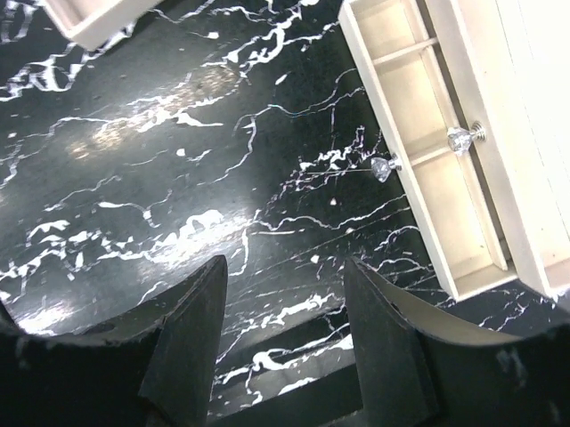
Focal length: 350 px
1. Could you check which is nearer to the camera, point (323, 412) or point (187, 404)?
point (187, 404)
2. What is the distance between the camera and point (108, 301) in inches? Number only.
11.6
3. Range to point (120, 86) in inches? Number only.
10.4
